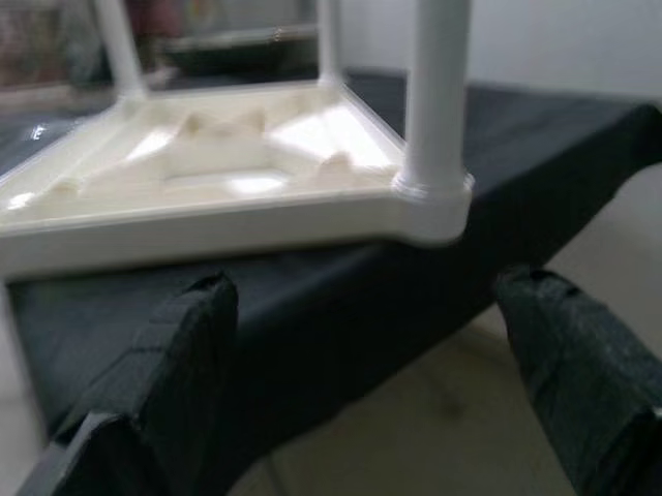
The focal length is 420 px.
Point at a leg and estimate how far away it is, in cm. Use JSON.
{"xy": [435, 93], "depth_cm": 21.8}
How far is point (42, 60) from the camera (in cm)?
97.6
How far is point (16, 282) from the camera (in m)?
0.250
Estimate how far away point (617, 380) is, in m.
0.063
